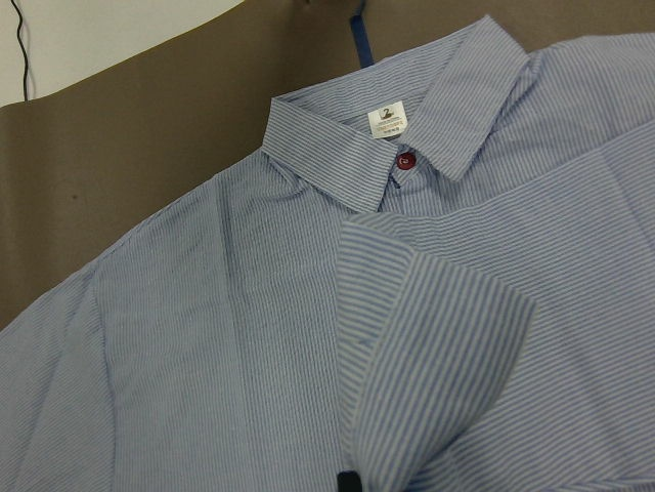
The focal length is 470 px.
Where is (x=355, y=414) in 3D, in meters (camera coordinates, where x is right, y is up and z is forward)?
(0.010, -0.062, 0.174)

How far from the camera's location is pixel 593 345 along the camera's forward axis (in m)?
0.263

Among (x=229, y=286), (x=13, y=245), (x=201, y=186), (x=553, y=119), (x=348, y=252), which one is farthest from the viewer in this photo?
(x=13, y=245)

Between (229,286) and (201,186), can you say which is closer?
(229,286)

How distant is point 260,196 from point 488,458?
228mm

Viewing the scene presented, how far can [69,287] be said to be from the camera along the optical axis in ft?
1.304

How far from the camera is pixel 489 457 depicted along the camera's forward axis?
264 mm

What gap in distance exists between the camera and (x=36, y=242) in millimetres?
422

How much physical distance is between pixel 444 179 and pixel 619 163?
0.332 feet

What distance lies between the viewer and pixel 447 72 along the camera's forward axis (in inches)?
12.80

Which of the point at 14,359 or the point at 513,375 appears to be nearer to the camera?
the point at 513,375

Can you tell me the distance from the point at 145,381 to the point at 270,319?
0.113 meters

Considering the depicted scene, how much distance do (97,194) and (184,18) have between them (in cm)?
17.4

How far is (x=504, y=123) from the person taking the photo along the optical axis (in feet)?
0.984

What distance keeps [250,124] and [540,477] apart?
1.008ft

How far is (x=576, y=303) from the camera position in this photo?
0.271 metres

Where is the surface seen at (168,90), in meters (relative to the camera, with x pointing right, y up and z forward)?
(-0.139, 0.133, 0.411)

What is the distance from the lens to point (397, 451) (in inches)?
6.37

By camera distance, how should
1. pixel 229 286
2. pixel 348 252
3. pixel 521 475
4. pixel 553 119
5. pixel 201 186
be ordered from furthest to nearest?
pixel 201 186 > pixel 229 286 > pixel 553 119 > pixel 521 475 > pixel 348 252

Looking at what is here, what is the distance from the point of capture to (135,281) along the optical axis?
1.237 ft

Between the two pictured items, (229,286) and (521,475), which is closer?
(521,475)

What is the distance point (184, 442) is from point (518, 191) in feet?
0.915

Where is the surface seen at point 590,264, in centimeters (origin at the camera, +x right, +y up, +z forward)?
(15.0, -1.2, 27.2)
